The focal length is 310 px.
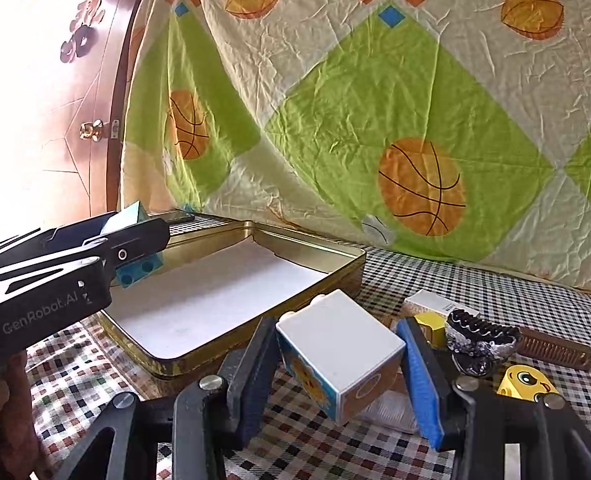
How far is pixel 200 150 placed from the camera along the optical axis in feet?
2.071

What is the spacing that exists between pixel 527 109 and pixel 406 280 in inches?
13.82

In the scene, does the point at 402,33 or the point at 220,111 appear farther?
the point at 220,111

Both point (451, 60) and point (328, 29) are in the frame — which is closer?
point (451, 60)

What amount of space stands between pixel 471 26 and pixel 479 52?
5.4 centimetres

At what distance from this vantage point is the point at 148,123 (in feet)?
2.240

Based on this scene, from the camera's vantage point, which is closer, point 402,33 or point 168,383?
point 168,383

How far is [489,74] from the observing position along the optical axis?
0.371 m

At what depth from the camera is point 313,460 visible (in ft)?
0.452

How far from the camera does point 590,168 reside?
32.1 cm

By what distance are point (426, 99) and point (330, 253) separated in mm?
298

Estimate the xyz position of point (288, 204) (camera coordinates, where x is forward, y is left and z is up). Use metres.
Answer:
(0.595, 0.015, 0.068)

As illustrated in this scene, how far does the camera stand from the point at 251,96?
0.555m

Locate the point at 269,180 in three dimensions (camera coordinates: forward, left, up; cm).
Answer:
(59.7, 5.2, 11.7)

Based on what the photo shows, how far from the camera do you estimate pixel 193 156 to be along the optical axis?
0.634m

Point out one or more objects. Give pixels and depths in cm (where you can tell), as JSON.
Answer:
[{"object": "tin", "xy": [249, 327]}, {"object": "white toy block", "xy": [343, 362], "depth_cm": 9.3}, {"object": "small white carton", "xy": [430, 302], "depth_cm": 29.0}, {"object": "brown comb", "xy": [554, 350], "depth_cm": 20.4}, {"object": "yellow smiley block", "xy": [525, 382], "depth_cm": 14.9}]

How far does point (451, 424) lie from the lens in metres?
0.057

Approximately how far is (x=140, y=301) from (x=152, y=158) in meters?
0.561
